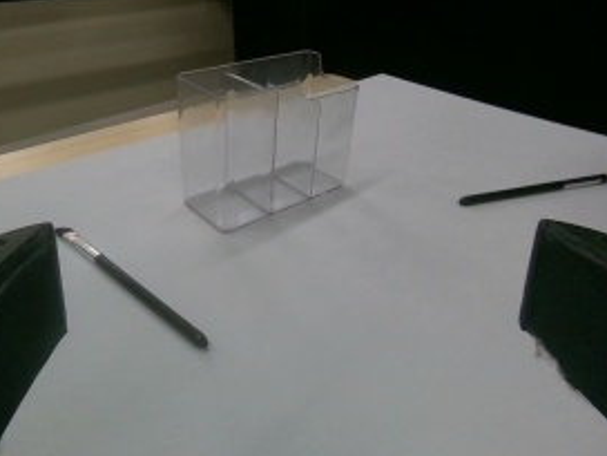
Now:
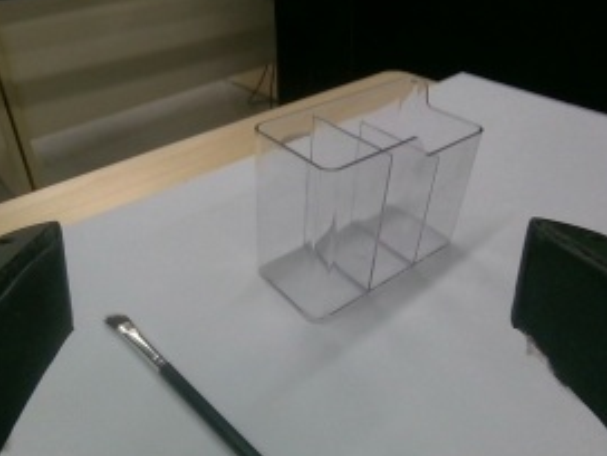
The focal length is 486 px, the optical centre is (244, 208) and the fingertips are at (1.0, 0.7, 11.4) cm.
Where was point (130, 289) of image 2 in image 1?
[75, 213]
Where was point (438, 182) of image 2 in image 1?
[323, 127]
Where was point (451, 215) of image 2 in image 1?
[340, 161]
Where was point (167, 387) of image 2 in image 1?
[100, 271]
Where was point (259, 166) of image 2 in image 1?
[181, 110]
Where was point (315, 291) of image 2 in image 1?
[226, 212]
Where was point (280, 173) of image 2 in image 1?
[196, 116]
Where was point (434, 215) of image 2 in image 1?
[324, 160]
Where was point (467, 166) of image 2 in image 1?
[349, 118]
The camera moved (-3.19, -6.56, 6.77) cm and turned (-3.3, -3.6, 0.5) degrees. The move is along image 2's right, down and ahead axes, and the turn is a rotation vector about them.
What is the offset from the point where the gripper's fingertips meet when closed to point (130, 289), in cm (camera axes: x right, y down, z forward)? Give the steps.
In image 1: (75, 213)
Lens distortion: small
Corrected for the turn = (75, 213) rotated by (3.3, 3.6, -0.5) degrees = (108, 186)
Shift in y = 186 - 289 = -103 px
Pixels from centre = 186 - 208 = -22 px
Depth = (focal length * move down - pixels from centre * move ahead) / shift = (486 * (-6.56) - (-22) * 6.77) / (-103) = (-3188.16 - (-148.94)) / (-103) = -3039.22 / (-103) = 29.5 cm
Right of the camera = (x - centre x) * depth / focal length = (130 - 244) * 29.5 / 486 = -6.9 cm
Down from the camera = (y - centre y) * depth / focal length = (289 - 208) * 29.5 / 486 = 4.9 cm
Offset = (right, down, depth) - fingertips = (-6.9, 4.9, 29.5) - (1.0, 0.7, 11.4) = (-7.9, 4.2, 18.1) cm
If I closed now, would that point be between the fingertips? no
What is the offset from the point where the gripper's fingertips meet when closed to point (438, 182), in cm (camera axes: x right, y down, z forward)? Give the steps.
In image 1: (323, 127)
Lens distortion: small
Corrected for the turn = (323, 127) rotated by (3.3, 3.6, -0.5) degrees = (355, 96)
Shift in y = 96 - 182 = -86 px
Pixels from centre = 96 - 208 = -112 px
Depth = (focal length * move down - pixels from centre * move ahead) / shift = (486 * (-6.56) - (-112) * 6.77) / (-86) = (-3188.16 - (-758.24)) / (-86) = -2429.92 / (-86) = 28.3 cm
Right of the camera = (x - centre x) * depth / focal length = (438 - 244) * 28.3 / 486 = 11.3 cm
Down from the camera = (y - centre y) * depth / focal length = (182 - 208) * 28.3 / 486 = -1.5 cm
Offset = (right, down, depth) - fingertips = (11.3, -1.5, 28.3) - (1.0, 0.7, 11.4) = (10.3, -2.2, 16.9) cm
If I closed now, would that point be between the fingertips? no
